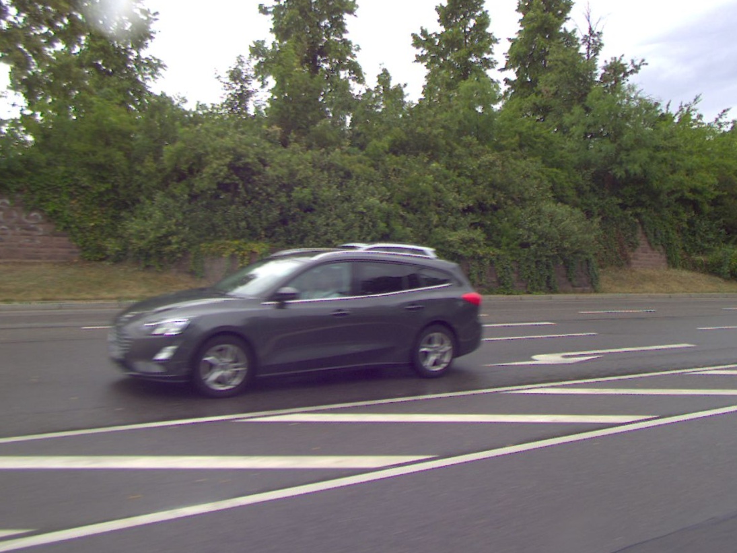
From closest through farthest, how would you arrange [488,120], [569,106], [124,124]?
[124,124]
[488,120]
[569,106]

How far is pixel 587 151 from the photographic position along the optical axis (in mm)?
26249

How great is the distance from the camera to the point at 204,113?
20.3 meters

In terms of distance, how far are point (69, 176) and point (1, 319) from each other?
7.65 meters

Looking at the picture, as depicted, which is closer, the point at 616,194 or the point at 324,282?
the point at 324,282

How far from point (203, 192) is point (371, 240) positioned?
4990mm

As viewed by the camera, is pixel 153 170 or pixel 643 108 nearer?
pixel 153 170

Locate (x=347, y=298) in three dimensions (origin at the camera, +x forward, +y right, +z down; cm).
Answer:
(755, -25, 24)

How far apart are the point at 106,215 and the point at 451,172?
1089cm

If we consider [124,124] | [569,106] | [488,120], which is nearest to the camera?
[124,124]

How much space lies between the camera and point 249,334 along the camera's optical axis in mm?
6907

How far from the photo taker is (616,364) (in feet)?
28.8

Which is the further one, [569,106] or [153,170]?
[569,106]

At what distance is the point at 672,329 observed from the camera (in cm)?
1345

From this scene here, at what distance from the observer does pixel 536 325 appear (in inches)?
518

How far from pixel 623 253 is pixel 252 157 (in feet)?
54.9

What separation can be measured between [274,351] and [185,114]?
47.8ft

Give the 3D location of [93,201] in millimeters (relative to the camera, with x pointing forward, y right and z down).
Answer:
(18537, -7942, -2080)

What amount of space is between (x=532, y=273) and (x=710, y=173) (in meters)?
14.3

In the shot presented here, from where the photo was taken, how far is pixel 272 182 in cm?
1850

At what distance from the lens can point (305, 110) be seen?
20934mm

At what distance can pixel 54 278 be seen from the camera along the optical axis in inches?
626

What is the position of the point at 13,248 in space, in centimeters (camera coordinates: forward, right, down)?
(1731, -962, -72)
